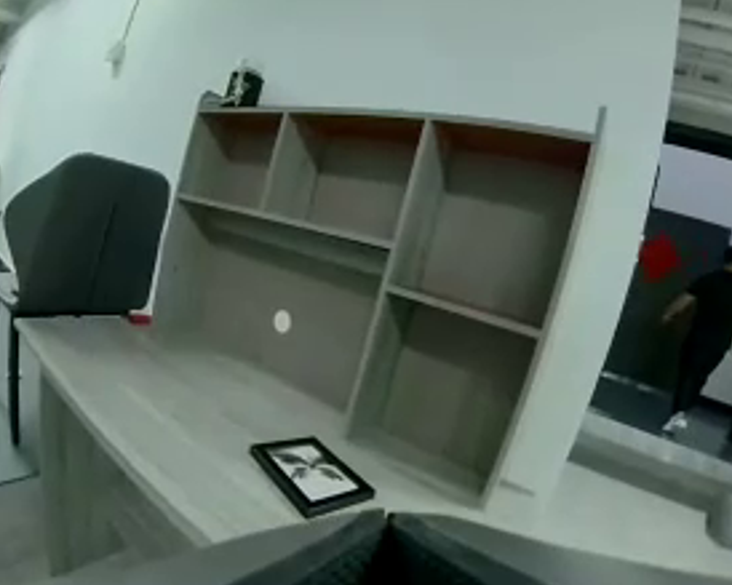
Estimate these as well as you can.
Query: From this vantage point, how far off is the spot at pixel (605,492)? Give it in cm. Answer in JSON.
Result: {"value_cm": 218.4}
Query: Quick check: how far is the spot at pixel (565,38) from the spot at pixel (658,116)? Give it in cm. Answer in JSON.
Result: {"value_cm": 22.0}
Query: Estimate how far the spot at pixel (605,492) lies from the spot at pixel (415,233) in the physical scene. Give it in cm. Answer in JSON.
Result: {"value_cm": 251.3}
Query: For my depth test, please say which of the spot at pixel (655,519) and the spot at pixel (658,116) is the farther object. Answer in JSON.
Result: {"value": "spot at pixel (655,519)"}
